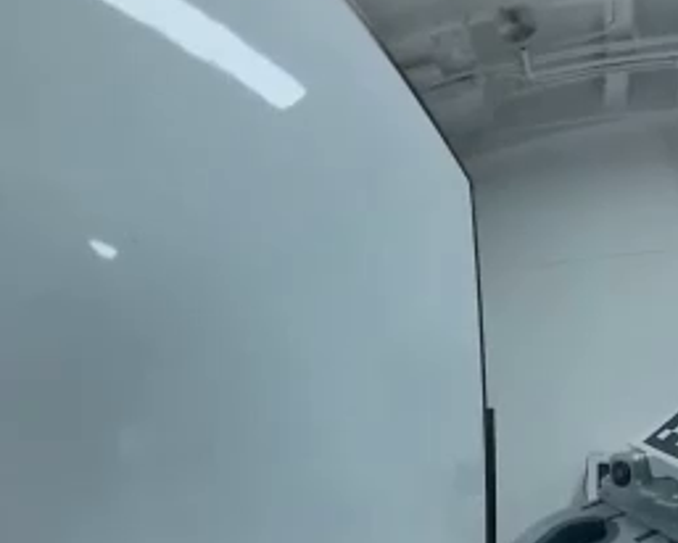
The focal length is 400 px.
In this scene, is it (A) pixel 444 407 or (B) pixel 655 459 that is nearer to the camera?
(B) pixel 655 459

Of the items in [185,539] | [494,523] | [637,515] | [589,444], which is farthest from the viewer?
[589,444]

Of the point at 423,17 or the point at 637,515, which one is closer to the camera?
the point at 637,515

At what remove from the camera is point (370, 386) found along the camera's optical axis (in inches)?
16.98

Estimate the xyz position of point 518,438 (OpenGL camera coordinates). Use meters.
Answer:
(1.021, -0.927, -1.974)

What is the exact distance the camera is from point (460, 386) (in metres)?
0.680

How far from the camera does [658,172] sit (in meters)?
2.149

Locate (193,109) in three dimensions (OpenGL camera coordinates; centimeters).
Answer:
(-11.3, 12.9, -31.4)

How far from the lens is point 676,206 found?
6.616 feet

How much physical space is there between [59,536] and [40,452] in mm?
45

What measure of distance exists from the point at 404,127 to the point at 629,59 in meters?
2.292

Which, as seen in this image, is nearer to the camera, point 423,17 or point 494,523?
point 494,523

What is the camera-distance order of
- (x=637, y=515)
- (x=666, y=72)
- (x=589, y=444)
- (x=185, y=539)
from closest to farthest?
(x=637, y=515) < (x=185, y=539) < (x=589, y=444) < (x=666, y=72)

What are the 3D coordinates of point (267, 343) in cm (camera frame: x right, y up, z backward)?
(-5.9, -5.7, -32.2)

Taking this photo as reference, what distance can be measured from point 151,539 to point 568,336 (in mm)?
2366

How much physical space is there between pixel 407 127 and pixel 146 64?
1.653ft

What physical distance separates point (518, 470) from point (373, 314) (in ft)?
6.646

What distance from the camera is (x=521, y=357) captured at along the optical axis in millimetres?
2153

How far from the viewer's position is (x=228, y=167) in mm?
333

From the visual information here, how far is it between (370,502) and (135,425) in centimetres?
27.1

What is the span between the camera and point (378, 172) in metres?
0.563

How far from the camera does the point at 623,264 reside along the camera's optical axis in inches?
80.92

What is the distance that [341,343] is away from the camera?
404mm
